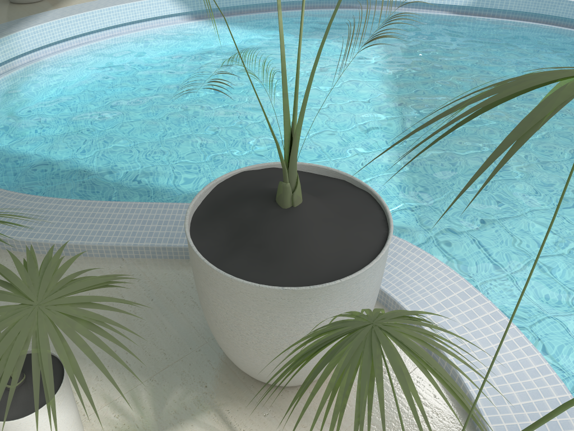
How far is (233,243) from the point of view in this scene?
1494 mm

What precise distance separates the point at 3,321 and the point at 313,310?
2.49 feet

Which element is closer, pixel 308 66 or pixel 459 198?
pixel 459 198

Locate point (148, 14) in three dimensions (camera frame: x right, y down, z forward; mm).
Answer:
(-1646, -2387, 5922)

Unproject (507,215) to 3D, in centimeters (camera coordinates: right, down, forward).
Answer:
(138, 0, 312)

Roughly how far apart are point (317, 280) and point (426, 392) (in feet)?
2.48

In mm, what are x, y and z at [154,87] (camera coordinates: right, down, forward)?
(-1236, -1195, 4636)

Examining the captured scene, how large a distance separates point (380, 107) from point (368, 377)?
12.2 ft

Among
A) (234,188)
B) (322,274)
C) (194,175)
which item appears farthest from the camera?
(194,175)

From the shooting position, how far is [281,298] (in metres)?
1.36

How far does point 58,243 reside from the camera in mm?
2336

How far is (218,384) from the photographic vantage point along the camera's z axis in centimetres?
183

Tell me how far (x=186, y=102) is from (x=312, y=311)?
338 centimetres

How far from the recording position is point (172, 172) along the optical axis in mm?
3463

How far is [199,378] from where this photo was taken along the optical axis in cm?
185

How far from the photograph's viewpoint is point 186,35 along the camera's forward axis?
19.2 ft

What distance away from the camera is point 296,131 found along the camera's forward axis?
135 cm

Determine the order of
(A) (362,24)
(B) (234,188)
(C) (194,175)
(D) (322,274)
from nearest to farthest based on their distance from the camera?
(D) (322,274), (B) (234,188), (C) (194,175), (A) (362,24)

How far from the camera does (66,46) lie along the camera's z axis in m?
5.45

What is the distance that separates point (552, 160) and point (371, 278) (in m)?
2.85

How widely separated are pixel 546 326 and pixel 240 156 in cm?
225

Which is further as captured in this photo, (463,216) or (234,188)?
(463,216)
